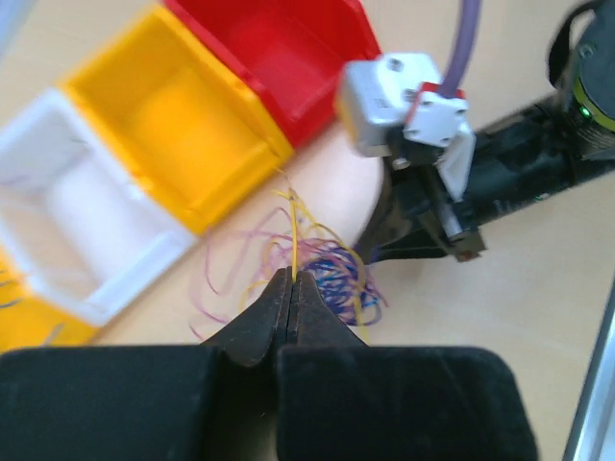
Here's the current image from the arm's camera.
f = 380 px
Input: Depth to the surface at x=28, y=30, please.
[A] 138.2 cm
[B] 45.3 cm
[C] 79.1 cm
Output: [B] 45.3 cm
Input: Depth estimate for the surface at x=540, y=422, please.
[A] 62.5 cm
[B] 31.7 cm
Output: [B] 31.7 cm
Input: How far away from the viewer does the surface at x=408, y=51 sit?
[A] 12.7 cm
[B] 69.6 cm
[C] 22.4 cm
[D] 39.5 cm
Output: [D] 39.5 cm
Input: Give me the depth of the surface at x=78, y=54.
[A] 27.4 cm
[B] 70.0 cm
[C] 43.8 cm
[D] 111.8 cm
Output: [C] 43.8 cm
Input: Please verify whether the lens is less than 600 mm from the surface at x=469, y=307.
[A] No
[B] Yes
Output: [B] Yes
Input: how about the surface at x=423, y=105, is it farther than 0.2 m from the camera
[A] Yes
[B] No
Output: [B] No
